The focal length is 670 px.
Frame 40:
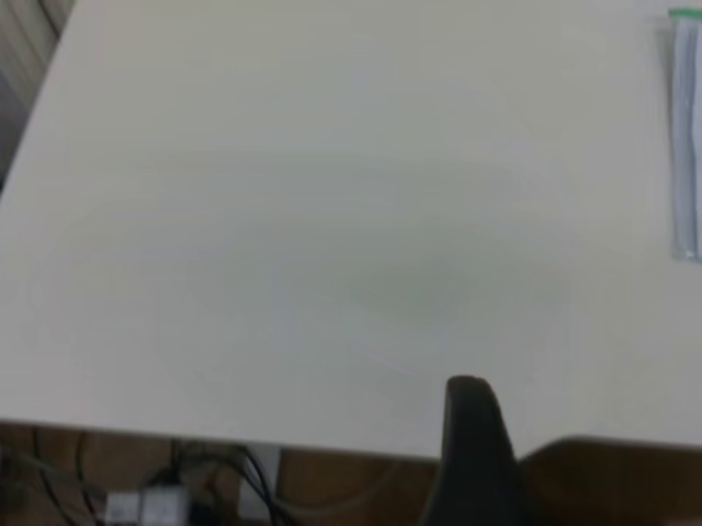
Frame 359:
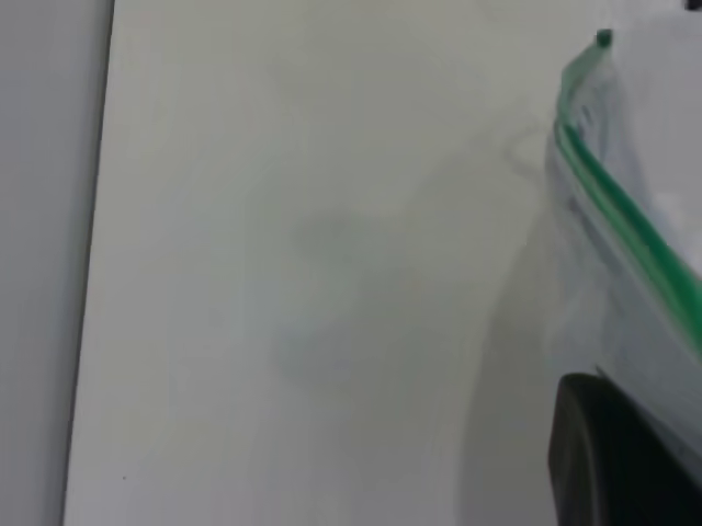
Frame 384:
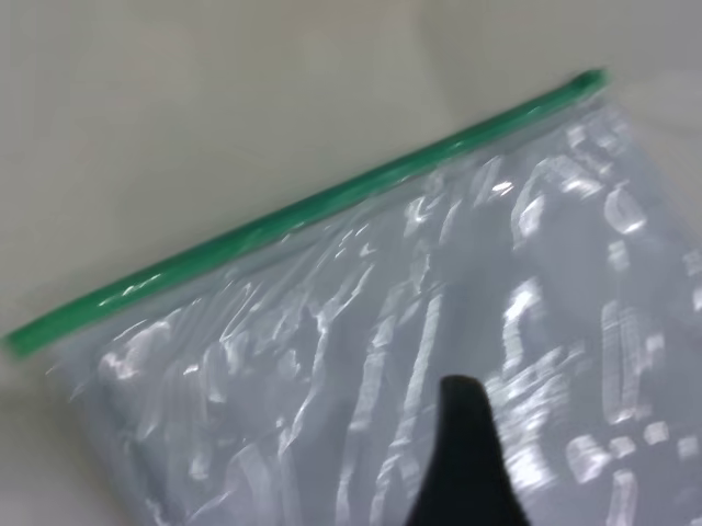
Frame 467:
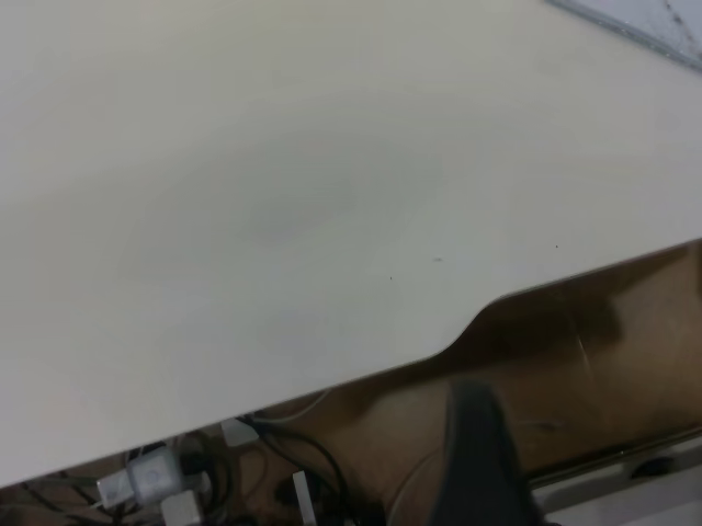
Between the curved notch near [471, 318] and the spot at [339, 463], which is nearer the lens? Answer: the curved notch near [471, 318]
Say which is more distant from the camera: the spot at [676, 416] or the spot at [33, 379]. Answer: the spot at [676, 416]
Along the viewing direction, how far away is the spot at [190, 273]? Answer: 0.462 m
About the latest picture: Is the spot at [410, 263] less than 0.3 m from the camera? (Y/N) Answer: N
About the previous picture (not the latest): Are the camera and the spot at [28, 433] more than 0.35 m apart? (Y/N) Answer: N
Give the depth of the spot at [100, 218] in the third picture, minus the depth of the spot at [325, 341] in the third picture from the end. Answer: -0.134 m
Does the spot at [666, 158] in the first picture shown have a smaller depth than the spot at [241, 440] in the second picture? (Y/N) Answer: N
